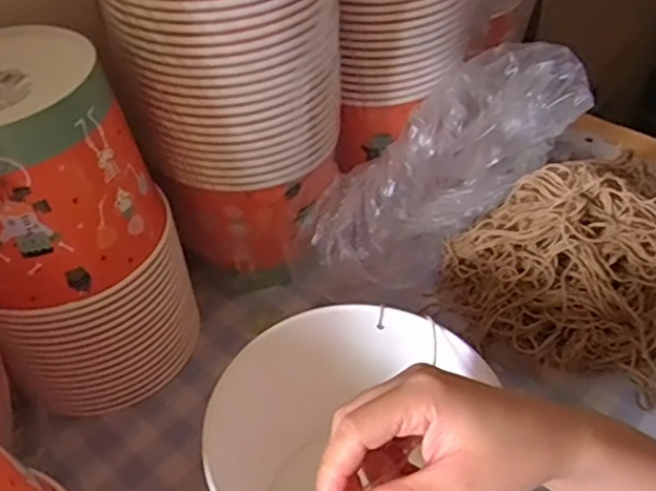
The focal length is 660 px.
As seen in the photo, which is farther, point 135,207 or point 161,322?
point 161,322

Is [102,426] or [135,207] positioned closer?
[135,207]

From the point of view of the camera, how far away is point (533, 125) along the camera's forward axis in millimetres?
551

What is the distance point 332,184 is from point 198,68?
0.175 m

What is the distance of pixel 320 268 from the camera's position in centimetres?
55.8

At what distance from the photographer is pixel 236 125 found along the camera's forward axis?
0.470 meters

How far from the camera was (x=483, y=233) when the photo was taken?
0.562 metres

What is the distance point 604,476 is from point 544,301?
9.32 inches

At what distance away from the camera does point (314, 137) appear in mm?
510

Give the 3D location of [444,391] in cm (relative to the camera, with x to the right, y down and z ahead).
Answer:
(5.1, 6.4, 28.9)

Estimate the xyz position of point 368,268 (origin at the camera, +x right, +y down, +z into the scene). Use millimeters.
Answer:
(34, 19, 559)

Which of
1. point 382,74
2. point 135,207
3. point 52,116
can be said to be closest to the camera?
point 52,116

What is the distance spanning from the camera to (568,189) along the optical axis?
1.851ft

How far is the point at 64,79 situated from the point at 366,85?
262mm

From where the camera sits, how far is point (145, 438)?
0.515 m

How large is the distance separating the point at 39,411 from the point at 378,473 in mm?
315

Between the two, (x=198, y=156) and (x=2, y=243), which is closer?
(x=2, y=243)

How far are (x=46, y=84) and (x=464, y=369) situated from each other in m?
0.312

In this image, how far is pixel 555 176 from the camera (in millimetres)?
569

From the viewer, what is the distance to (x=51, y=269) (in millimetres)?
427

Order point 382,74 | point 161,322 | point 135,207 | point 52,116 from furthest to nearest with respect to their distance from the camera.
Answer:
point 382,74 → point 161,322 → point 135,207 → point 52,116

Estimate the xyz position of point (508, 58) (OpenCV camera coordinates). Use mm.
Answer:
(151, -157, 557)

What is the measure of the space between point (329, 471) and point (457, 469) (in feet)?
0.178
